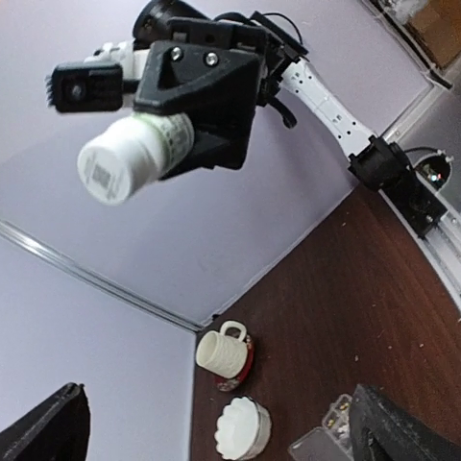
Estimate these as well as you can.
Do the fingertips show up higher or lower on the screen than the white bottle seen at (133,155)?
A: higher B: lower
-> B: lower
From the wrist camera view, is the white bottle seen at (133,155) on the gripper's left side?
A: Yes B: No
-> A: Yes
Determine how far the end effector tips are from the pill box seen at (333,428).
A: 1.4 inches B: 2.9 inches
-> A: 1.4 inches
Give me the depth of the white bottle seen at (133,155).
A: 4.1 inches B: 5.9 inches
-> A: 4.1 inches
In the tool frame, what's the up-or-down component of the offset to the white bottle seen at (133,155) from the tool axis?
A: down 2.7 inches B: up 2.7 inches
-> B: up 2.7 inches
